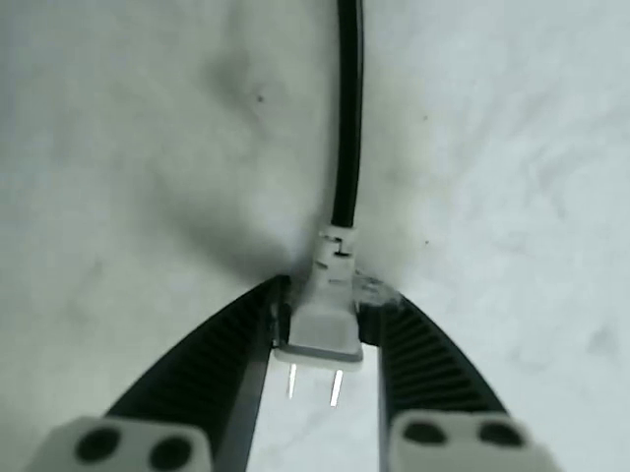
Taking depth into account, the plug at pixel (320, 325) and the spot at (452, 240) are 4.0 cm apart.
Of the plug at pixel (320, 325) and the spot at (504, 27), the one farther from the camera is the plug at pixel (320, 325).
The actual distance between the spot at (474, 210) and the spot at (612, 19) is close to 4.6 cm.
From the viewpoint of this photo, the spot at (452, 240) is 10.9 cm away.
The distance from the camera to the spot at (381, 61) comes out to 9.0 cm.
